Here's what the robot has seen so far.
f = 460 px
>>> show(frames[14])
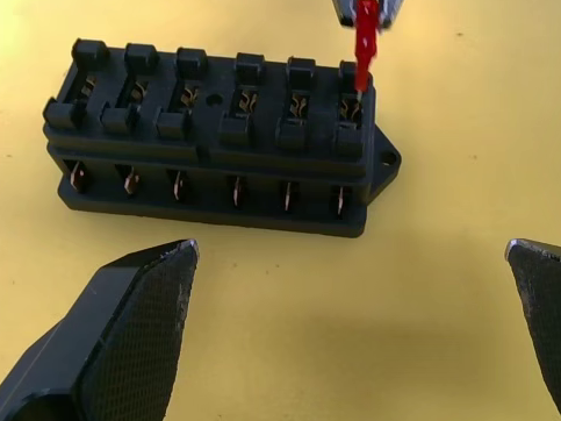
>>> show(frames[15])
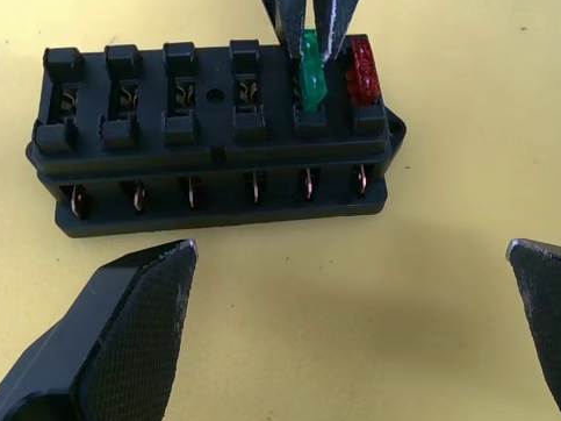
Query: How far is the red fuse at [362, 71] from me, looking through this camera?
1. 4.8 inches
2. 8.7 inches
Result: 1.
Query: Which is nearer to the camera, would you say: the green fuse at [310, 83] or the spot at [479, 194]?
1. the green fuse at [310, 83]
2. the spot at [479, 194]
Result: 1.
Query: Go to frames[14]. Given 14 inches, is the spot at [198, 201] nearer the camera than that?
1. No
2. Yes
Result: 2.
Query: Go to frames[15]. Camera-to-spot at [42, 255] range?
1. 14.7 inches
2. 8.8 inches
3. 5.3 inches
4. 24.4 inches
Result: 3.
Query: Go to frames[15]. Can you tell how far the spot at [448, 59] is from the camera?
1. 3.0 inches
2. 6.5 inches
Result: 2.
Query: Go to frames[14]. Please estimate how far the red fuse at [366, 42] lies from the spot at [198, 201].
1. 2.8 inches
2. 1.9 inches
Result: 1.
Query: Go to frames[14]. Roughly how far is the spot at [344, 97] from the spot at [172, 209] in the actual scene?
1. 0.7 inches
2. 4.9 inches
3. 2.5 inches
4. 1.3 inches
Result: 3.
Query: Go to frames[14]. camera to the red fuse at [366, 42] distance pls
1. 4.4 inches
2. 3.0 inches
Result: 1.
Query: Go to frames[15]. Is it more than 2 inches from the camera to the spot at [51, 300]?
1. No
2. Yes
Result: 2.
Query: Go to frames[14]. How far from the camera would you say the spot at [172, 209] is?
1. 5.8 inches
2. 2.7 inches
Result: 1.
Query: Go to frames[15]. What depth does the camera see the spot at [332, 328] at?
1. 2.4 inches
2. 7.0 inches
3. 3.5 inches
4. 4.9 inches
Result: 4.
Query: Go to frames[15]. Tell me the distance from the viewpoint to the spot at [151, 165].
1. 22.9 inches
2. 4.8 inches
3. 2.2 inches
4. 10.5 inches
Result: 2.
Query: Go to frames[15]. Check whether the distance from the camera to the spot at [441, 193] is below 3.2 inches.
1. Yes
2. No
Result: 2.
